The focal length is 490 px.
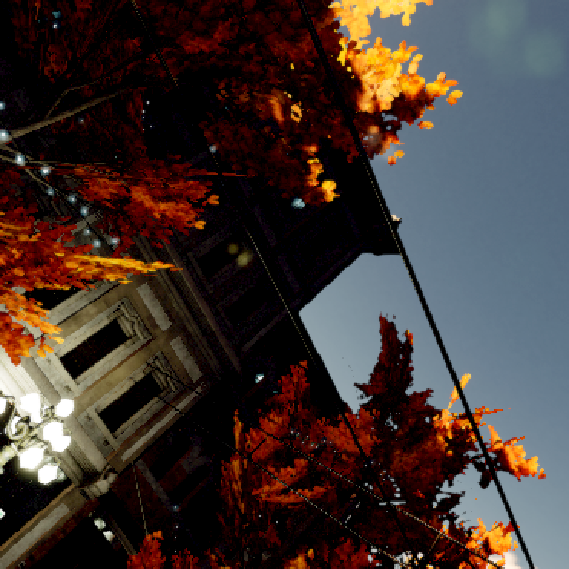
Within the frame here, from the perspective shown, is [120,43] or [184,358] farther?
[184,358]

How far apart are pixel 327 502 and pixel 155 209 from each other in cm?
726

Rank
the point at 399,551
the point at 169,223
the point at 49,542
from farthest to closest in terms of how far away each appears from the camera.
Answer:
the point at 49,542 > the point at 399,551 > the point at 169,223

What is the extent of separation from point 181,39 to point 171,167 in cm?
170

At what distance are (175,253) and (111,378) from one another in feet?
10.2

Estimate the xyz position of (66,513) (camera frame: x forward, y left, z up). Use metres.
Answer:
(11.53, 4.62, -4.73)

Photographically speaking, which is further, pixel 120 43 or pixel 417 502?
pixel 417 502

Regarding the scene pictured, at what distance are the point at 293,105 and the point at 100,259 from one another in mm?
3514

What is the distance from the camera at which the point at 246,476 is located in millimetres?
10027

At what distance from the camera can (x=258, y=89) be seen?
7080 millimetres

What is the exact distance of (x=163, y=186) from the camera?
6972mm

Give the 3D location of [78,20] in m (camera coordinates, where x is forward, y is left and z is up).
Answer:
(8.16, 3.65, 4.68)

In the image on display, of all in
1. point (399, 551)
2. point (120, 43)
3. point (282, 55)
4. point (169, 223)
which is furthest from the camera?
point (399, 551)

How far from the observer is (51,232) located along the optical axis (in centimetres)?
579

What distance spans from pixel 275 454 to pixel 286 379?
1511 millimetres

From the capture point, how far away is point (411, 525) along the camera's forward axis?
410 inches

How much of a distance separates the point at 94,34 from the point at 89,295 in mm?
5772

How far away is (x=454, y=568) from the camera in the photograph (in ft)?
42.5

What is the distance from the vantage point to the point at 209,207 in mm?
12788

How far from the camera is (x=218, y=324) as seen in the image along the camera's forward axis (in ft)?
42.8

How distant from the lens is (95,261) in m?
6.57

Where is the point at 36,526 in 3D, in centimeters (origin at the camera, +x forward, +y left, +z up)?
(1119, 509, -484)

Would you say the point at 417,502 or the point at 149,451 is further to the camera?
the point at 149,451
